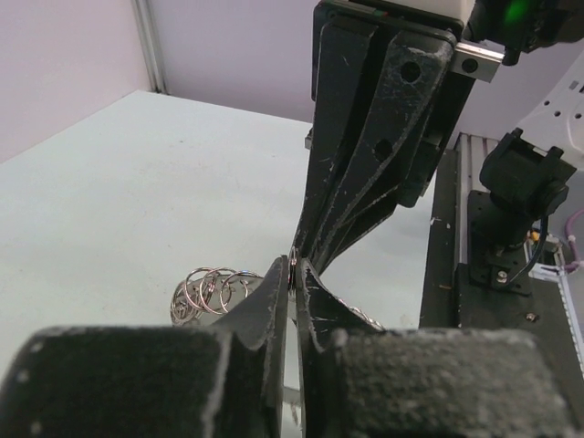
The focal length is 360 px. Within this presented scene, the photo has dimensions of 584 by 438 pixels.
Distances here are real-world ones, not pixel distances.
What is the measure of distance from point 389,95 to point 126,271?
15.43 inches

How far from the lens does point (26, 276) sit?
41.5cm

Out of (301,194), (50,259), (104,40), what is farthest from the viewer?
(104,40)

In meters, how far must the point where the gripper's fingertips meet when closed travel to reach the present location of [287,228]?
0.348

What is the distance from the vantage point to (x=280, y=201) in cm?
54.3

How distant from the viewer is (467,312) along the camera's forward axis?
40.5cm

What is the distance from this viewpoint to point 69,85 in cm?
66.2

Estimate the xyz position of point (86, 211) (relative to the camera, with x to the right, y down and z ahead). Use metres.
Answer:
(-0.300, -0.015, 0.508)

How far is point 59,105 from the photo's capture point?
0.653 m

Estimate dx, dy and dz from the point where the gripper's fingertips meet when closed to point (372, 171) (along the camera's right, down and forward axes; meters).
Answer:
(0.035, -0.039, 0.002)

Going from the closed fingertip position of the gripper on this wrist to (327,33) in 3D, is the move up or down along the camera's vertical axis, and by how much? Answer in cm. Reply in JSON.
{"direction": "up", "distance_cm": 9.3}

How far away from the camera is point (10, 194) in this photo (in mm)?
522

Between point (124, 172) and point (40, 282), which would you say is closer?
point (40, 282)

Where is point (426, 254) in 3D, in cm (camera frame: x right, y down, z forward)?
(17.5, 4.3, 47.3)

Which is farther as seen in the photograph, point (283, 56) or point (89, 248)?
point (283, 56)

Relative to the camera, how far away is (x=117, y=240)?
0.467 m

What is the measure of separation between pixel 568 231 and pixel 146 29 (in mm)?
906

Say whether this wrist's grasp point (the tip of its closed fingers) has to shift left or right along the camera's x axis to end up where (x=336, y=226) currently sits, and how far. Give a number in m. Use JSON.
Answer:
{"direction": "right", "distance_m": 0.021}

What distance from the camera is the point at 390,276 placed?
443 millimetres

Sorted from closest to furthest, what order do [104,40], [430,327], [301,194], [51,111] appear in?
[430,327]
[301,194]
[51,111]
[104,40]

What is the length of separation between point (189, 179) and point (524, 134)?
0.469 m

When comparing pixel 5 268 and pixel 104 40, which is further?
pixel 104 40

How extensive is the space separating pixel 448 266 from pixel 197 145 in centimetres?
47.0

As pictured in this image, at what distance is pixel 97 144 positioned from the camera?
643mm

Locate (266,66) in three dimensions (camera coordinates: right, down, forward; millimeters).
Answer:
(-61, -337, 768)

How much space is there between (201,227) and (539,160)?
0.421m

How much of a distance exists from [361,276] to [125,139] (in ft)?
1.668
